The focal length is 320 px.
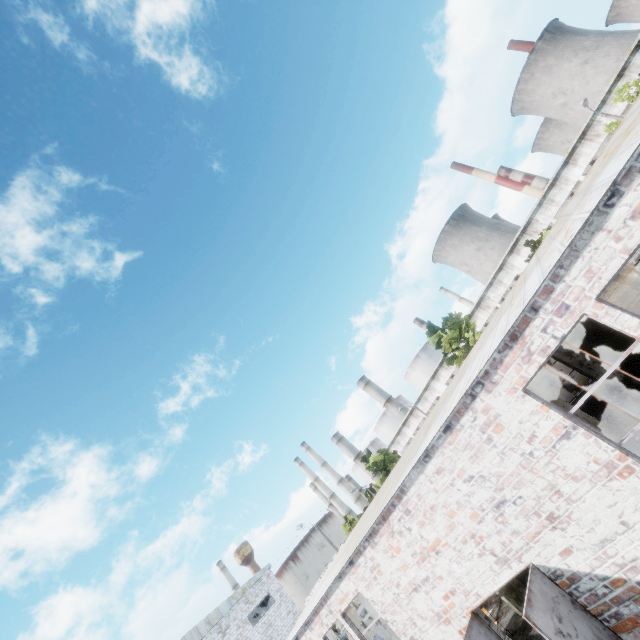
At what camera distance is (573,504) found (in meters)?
5.80

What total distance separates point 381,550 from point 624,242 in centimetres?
905

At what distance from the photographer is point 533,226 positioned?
3288cm

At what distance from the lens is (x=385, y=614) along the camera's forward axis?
30.4ft

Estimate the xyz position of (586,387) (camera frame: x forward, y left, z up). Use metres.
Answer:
(15.30, -12.74, -3.23)

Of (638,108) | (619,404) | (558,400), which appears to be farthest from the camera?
(619,404)

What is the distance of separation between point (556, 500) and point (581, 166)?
35723mm

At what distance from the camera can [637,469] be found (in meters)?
5.15

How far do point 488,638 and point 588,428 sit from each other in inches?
218

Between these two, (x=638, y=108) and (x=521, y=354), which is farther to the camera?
(x=638, y=108)

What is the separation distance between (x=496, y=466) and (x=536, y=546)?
166 centimetres

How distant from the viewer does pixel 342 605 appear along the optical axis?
10.4 meters

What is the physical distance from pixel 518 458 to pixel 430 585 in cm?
455

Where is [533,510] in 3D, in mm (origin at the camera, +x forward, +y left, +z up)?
(6242, -4165, -3716)

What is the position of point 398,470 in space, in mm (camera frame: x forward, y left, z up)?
(11273, -2766, -5302)

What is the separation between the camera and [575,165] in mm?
30031

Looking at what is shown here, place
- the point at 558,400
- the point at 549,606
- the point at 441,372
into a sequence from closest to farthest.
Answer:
the point at 549,606 → the point at 558,400 → the point at 441,372

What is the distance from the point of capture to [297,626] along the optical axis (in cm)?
1385

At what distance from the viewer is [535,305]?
559 cm

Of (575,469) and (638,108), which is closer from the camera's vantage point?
(575,469)

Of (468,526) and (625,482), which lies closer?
(625,482)

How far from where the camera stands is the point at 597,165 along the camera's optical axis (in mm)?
7891

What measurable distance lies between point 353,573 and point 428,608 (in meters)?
2.35
